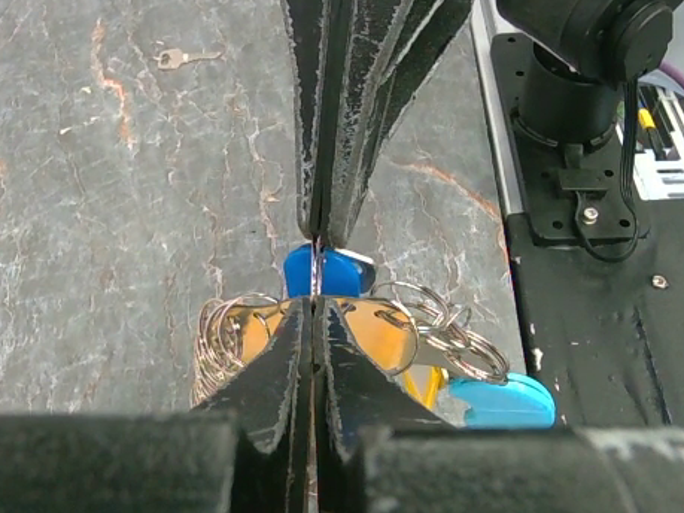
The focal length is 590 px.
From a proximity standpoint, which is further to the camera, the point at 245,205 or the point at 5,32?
the point at 5,32

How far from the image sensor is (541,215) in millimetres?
367

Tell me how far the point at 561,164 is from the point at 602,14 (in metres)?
0.118

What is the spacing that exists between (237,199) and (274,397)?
0.322 meters

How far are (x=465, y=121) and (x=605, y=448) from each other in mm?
414

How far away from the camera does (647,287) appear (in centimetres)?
34.2

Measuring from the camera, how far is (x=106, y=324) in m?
0.349

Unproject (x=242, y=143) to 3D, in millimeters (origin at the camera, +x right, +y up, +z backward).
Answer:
(-74, 83, -426)

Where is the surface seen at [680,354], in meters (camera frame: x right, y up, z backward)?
(0.181, -0.052, -0.318)

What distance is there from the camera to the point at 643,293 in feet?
1.114

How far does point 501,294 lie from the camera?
347 mm

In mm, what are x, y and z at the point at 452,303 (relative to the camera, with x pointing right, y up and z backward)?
(64, -27, -345)

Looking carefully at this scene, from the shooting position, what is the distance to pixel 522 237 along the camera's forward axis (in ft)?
1.203

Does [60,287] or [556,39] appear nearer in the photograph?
[556,39]

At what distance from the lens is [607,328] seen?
330 mm

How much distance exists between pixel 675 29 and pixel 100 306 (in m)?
0.482

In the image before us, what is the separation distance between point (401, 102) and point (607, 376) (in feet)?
0.741

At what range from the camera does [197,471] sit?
3.2 centimetres

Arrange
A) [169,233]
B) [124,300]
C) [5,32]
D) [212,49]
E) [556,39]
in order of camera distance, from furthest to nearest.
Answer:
[5,32]
[212,49]
[169,233]
[124,300]
[556,39]

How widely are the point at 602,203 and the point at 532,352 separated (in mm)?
110

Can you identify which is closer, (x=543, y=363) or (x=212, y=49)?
(x=543, y=363)

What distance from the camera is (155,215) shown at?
1.292 ft

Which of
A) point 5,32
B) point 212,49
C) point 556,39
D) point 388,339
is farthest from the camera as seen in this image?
point 5,32
